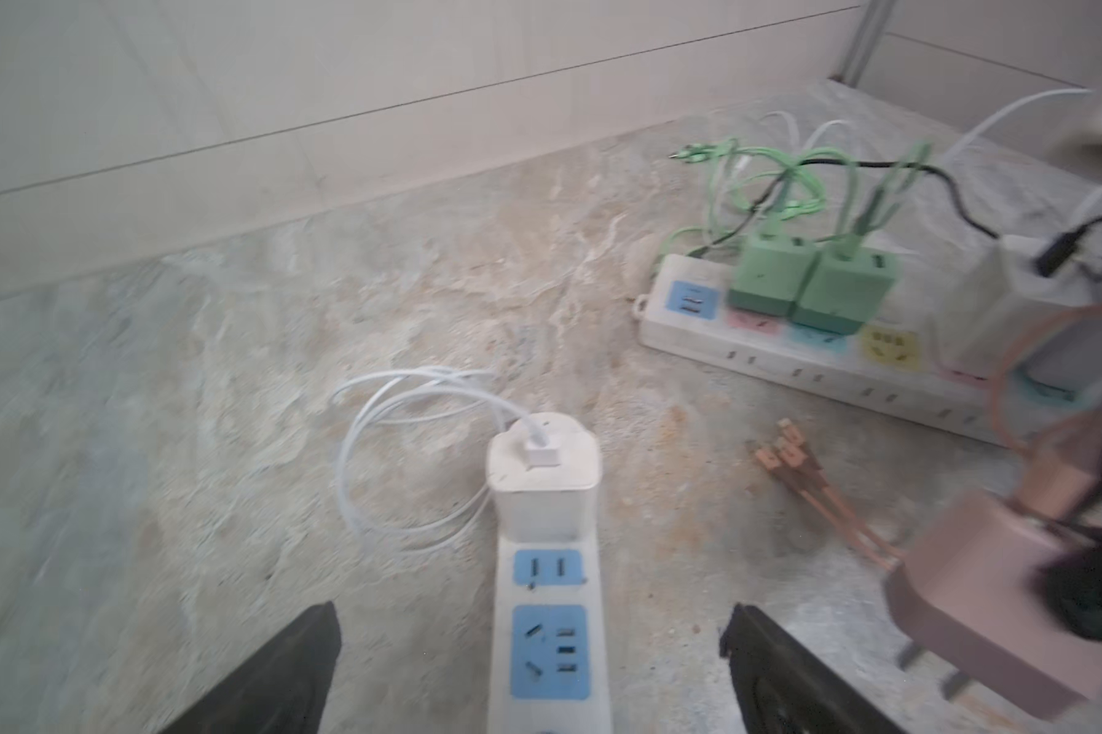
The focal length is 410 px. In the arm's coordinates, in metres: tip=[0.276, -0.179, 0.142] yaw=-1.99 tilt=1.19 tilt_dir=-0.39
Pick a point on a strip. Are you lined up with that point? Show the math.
Strip: at (548, 634)
Going straight down, the gripper lands at: (542, 695)
Offset right in the image: about 0.003 m
Offset up in the image: about 0.021 m
Image right, in the arm's axes = (cos(yaw), sin(yaw)) = (cos(-1.99), sin(-1.99)) = (-0.407, -0.913)
Image up, in the arm's axes = (-sin(yaw), cos(yaw)) = (0.913, -0.407)
Move = offset right * image right + offset up * image up = 0.003 * (-0.407, -0.913) + 0.021 * (0.913, -0.407) = (0.018, -0.011) m
Target = tip + move = (0.276, -0.179) + (0.018, -0.011) = (0.294, -0.190) m
Distance to move = sqrt(0.018^2 + (-0.011)^2) = 0.021 m
Lined up (within 0.02 m)? 0.021 >= 0.02, so no
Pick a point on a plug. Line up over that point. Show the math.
Plug: at (983, 610)
Going straight down, the gripper lands at: (542, 695)
Offset right in the image: about 0.129 m
Offset up in the image: about 0.008 m
Image right, in the arm's axes = (cos(yaw), sin(yaw)) = (cos(-1.99), sin(-1.99)) = (-0.407, -0.913)
Image up, in the arm's axes = (-sin(yaw), cos(yaw)) = (0.913, -0.407)
Move = offset right * image right + offset up * image up = 0.129 * (-0.407, -0.913) + 0.008 * (0.913, -0.407) = (-0.045, -0.121) m
Target = tip + move = (0.276, -0.179) + (-0.045, -0.121) = (0.231, -0.300) m
Distance to move = sqrt((-0.045)^2 + (-0.121)^2) = 0.129 m
Lined up already (within 0.02 m)? 0.129 >= 0.02, so no
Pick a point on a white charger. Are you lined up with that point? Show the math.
White charger: at (542, 475)
Going straight down, the gripper lands at: (542, 695)
Offset right in the image: about 0.003 m
Offset up in the image: about 0.062 m
Image right, in the arm's axes = (cos(yaw), sin(yaw)) = (cos(-1.99), sin(-1.99)) = (-0.407, -0.913)
Image up, in the arm's axes = (-sin(yaw), cos(yaw)) = (0.913, -0.407)
Move = offset right * image right + offset up * image up = 0.003 * (-0.407, -0.913) + 0.062 * (0.913, -0.407) = (0.055, -0.028) m
Target = tip + move = (0.276, -0.179) + (0.055, -0.028) = (0.331, -0.207) m
Distance to move = sqrt(0.055^2 + (-0.028)^2) = 0.062 m
Lined up (within 0.02 m)? 0.062 >= 0.02, so no
